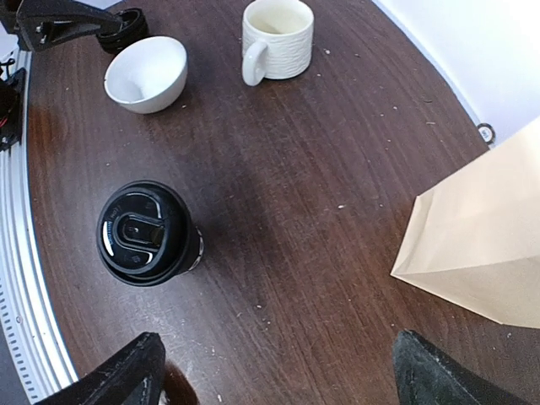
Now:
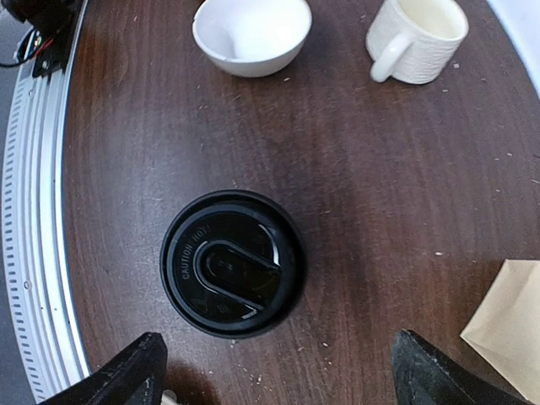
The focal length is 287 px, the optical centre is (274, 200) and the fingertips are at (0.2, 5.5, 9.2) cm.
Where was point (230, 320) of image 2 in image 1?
[142, 265]
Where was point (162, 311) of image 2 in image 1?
[124, 308]
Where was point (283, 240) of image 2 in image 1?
[163, 201]
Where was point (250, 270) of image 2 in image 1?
[148, 228]
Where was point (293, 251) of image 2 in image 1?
[171, 207]
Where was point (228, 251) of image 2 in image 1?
[132, 220]
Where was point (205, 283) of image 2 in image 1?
[123, 244]
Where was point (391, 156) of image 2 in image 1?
[276, 140]
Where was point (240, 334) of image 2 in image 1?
[153, 279]
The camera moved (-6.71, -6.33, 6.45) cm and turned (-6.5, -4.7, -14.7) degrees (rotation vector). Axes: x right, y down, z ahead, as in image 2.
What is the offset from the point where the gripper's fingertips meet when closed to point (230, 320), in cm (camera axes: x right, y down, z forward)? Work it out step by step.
Same point in image 1: (142, 265)
Lens distortion: large, but it has little effect on this depth
With the camera's turn undone = (142, 265) rotated by (6.5, 4.7, 14.7) degrees = (163, 199)
Disparity in y = 199 - 320 = -121 px
Pixels from centre = 199 - 200 = -1 px
Depth = (focal length × move down - pixels from centre × move ahead) / disparity = (287 × (-6.33) - (-1) × 6.45) / (-121) = (-1816.71 - (-6.45)) / (-121) = -1810.26 / (-121) = 15.0 cm
Right of the camera ≈ -2.4 cm
Down from the camera ≈ 6.7 cm
Offset = (right, down, depth) - fingertips = (-2.4, 6.7, 15.0) - (0.2, 5.5, 9.2) = (-2.6, 1.2, 5.8) cm
Between the fingers? no
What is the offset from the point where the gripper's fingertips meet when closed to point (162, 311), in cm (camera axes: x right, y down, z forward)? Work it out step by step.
Same point in image 1: (124, 308)
Lens distortion: large, but it has little effect on this depth
With the camera's turn undone = (124, 308) rotated by (6.5, 4.7, 14.7) degrees = (139, 234)
Disparity in y = 234 - 311 = -77 px
Pixels from centre = 234 - 200 = 34 px
Depth = (focal length × move down - pixels from centre × move ahead) / disparity = (287 × (-6.33) - 34 × 6.45) / (-77) = (-1816.71 - 219.3) / (-77) = -2036.01 / (-77) = 26.4 cm
Right of the camera ≈ -11.5 cm
Down from the camera ≈ 11.5 cm
Offset = (right, down, depth) - fingertips = (-11.5, 11.5, 26.4) - (0.2, 5.5, 9.2) = (-11.7, 6.0, 17.2) cm
Between the fingers? no
